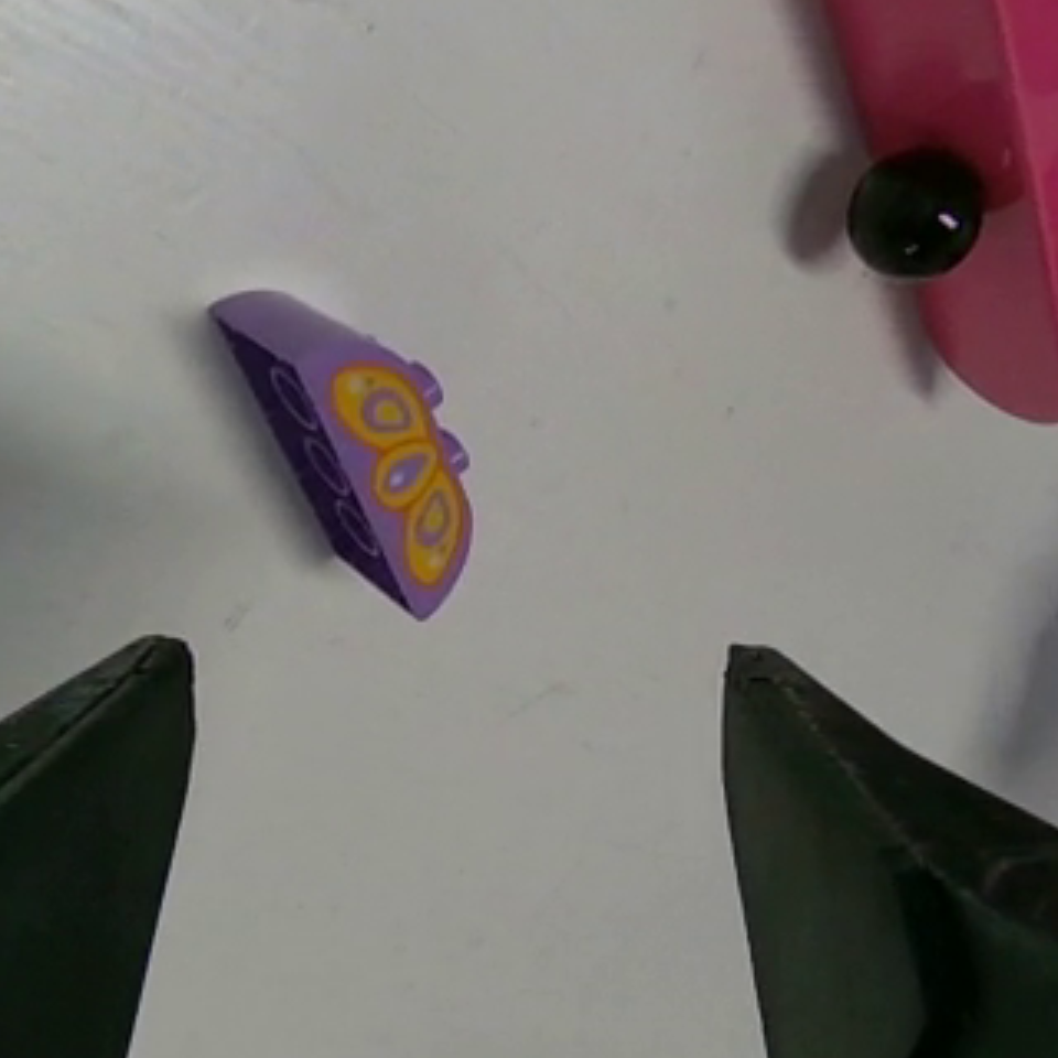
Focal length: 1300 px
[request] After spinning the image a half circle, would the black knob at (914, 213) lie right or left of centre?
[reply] left
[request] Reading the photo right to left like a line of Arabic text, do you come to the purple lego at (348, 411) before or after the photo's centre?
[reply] after
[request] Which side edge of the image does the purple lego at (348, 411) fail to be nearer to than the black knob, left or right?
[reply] right
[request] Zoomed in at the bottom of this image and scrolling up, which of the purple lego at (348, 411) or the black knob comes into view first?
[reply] the purple lego
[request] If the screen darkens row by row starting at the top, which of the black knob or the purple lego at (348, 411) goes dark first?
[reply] the black knob
